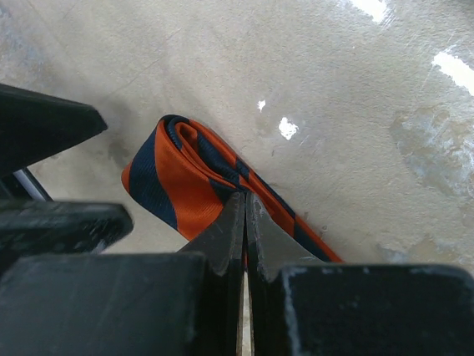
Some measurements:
The straight-line distance between the gripper tips and the fabric at pixel (185, 172) is 3.0 cm.
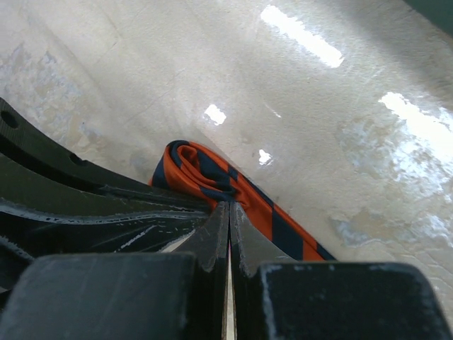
The straight-line distance between the gripper tips and the fabric at pixel (189, 169) is 3.9 cm.
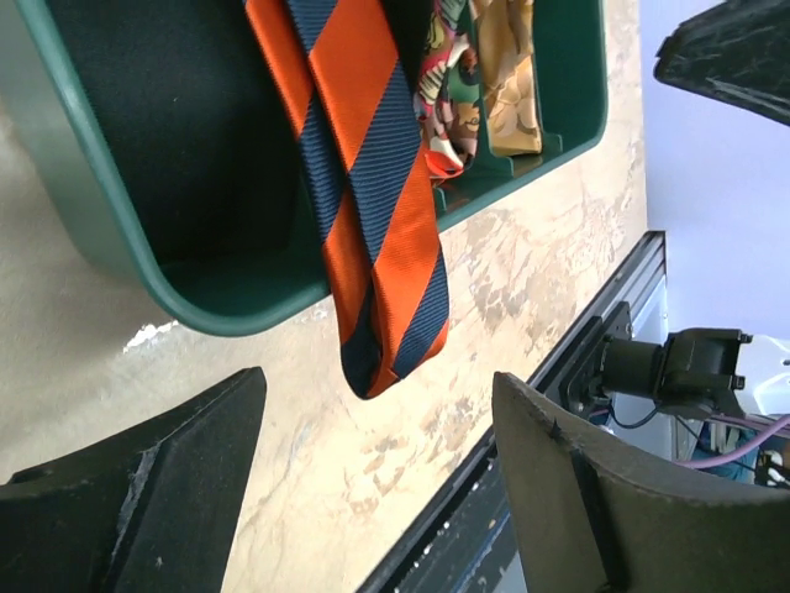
The straight-line distance between the gripper tips and the green tray at pixel (235, 293) is 5.0 cm.
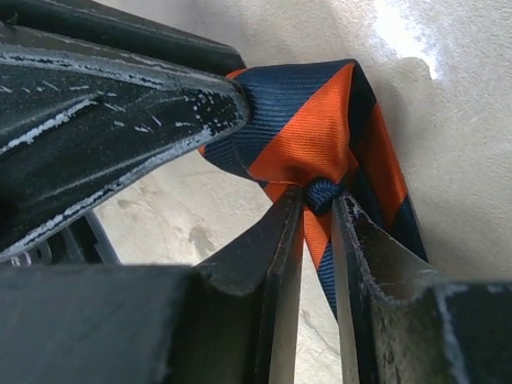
The straight-line distance between the gripper tips and the orange-red navy-striped fabric necktie at pixel (315, 134) is 2.8 cm.
